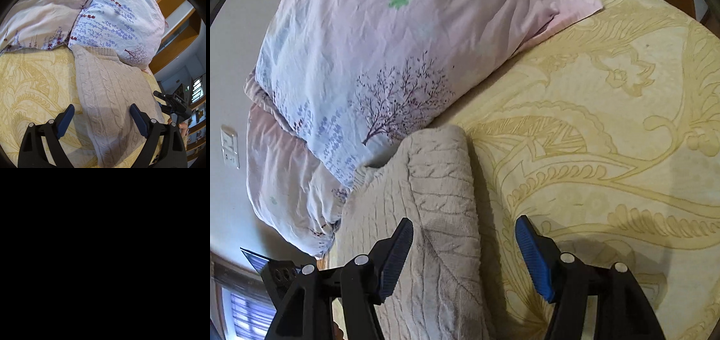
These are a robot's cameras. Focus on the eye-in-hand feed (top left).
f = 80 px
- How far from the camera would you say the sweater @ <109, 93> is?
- Its depth is about 0.116 metres.
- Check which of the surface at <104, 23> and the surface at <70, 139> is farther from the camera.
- The surface at <104, 23> is the farther one.
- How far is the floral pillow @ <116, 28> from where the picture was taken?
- Roughly 0.164 metres.
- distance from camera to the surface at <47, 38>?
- Its depth is about 0.123 metres.
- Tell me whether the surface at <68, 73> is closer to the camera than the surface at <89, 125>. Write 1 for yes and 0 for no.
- 0
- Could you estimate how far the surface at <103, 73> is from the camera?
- It's about 0.133 metres away.
